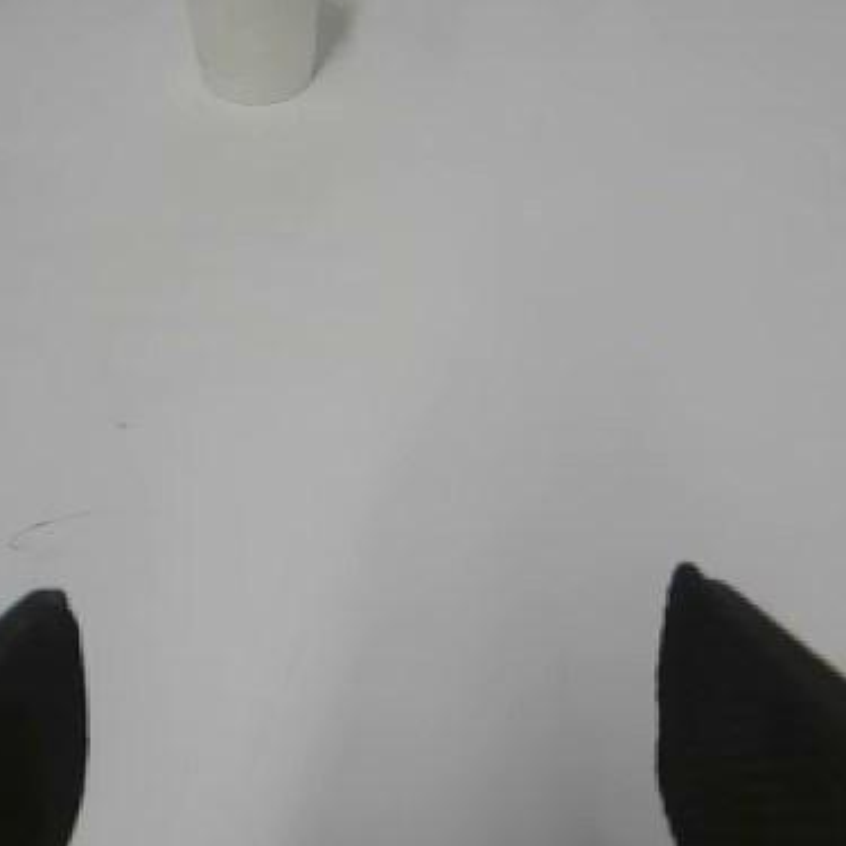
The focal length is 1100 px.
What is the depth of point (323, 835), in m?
0.309
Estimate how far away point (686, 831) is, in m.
0.112
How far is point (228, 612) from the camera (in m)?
0.348
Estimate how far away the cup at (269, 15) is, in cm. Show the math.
Physical size: about 5.3 cm
Endpoints: (190, 15), (316, 15)
Size in the image = 316 - 190 = 126 px
Depth = focal length * physical size / size in the image = 1100 * 5.3 / 126 = 46.3 cm
